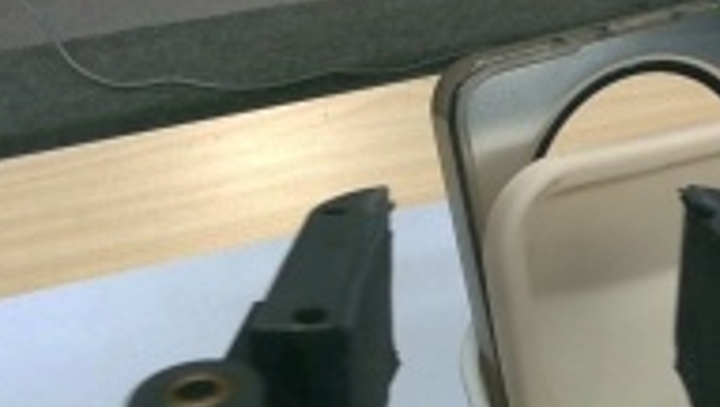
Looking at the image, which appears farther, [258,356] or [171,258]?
[171,258]

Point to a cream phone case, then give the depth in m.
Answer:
(605, 348), 0.138 m

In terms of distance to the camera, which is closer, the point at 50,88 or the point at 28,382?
the point at 28,382

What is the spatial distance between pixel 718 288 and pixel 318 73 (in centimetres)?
140.9

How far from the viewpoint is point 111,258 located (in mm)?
330

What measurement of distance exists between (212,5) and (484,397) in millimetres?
1580

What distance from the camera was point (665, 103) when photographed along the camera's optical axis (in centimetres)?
36.8

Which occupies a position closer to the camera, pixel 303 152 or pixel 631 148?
pixel 631 148

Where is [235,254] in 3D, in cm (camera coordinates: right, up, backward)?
(-4.3, -1.8, -30.0)

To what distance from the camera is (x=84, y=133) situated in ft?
4.62

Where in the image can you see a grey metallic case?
(503, 122)

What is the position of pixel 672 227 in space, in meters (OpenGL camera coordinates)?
(0.055, -0.004, -0.139)

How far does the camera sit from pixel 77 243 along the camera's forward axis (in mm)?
336

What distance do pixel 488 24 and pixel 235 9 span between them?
1.603ft

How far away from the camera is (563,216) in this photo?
13.4 cm

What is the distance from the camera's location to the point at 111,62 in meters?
1.54

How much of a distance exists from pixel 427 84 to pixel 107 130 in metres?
1.10

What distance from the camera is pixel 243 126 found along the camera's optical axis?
0.38 m

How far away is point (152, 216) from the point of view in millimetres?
344
